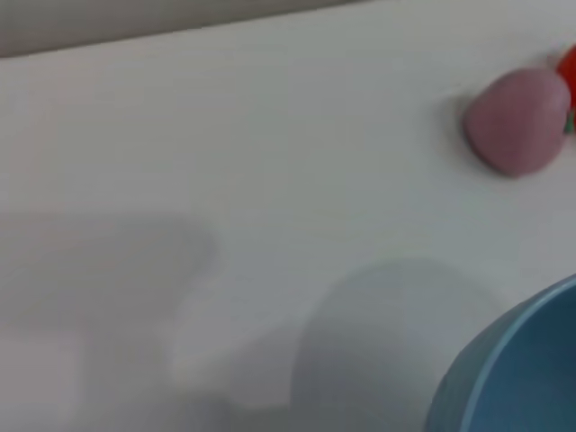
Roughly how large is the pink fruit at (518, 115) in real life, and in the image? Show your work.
True size ≈ 5.8 cm
Edges: (489, 86), (557, 154)
Size in the image = √((557 − 489)² + (154 − 86)²) = 96 px
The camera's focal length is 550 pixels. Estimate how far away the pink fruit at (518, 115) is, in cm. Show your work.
Depth = focal length × true size / size in the image = 550 × 5.8 / 96 = 33.2 cm
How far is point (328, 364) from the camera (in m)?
0.26
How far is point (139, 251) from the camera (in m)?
0.25
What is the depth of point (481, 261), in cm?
31.1
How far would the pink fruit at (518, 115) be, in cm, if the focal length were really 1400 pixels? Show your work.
Depth = focal length × true size / size in the image = 1400 × 5.8 / 96 = 84.6 cm
